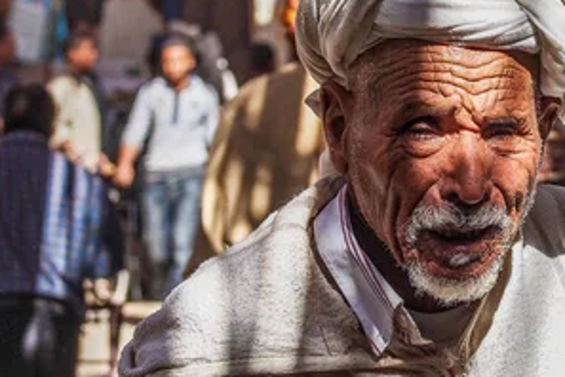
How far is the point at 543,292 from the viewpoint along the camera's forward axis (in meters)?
2.26

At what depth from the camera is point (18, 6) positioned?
15245 mm

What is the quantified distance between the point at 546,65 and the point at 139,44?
13217 mm

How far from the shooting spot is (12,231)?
6.98 metres

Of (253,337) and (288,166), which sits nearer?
(253,337)

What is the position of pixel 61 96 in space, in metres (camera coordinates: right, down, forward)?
(-1.43, -0.60, 12.56)

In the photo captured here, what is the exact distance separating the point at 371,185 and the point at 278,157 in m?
4.08

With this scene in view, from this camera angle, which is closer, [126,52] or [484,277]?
[484,277]

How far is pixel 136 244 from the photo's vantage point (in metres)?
13.5

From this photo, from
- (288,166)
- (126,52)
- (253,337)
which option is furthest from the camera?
(126,52)

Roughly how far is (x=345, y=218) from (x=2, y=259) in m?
4.87

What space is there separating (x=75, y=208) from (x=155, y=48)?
18.3ft

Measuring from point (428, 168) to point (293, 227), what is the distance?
0.63 ft

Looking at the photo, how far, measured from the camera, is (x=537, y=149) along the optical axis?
2.21 metres

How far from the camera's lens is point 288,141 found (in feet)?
20.4

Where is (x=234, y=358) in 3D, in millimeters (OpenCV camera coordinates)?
(-51, 183, 2079)

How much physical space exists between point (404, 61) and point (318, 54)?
0.52 feet

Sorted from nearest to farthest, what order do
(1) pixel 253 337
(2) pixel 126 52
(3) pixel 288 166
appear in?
(1) pixel 253 337, (3) pixel 288 166, (2) pixel 126 52

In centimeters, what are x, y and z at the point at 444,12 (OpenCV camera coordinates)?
(18, -19, 210)

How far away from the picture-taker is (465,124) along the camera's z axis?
6.98 ft

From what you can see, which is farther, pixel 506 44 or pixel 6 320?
pixel 6 320

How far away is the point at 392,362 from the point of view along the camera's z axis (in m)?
2.12

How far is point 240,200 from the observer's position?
6.25 meters
